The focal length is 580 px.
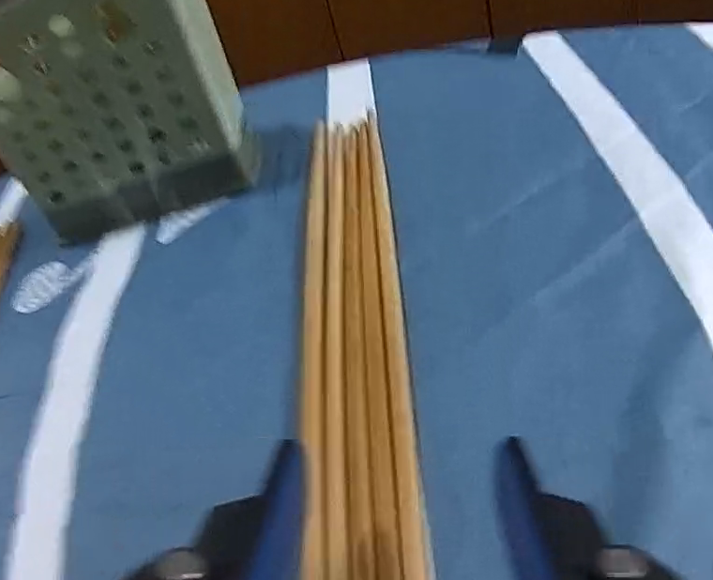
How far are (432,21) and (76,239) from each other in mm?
1228

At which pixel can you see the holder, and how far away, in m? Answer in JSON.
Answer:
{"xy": [105, 115], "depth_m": 0.256}

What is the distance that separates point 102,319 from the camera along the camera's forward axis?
0.254 metres

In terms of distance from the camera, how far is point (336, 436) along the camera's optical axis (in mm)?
176

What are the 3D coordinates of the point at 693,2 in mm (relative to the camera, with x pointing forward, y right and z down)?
(1251, 912, -816)

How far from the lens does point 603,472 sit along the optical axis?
0.492 feet

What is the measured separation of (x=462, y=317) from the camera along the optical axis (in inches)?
8.02

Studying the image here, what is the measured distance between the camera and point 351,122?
31.9 centimetres

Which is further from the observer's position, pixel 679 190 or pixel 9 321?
pixel 9 321

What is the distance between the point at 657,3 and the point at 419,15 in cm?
65.8

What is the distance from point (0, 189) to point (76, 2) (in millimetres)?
257

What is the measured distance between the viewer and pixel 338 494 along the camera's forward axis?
0.533 ft

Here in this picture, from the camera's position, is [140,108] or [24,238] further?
[24,238]

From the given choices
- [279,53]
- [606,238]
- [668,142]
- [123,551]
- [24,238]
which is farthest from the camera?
[279,53]

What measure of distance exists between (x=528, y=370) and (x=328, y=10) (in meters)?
1.295

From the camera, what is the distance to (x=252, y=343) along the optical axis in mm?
219

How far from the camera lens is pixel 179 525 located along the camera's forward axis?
172 millimetres

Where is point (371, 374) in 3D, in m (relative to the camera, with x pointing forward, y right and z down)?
(0.189, 0.005, 0.028)
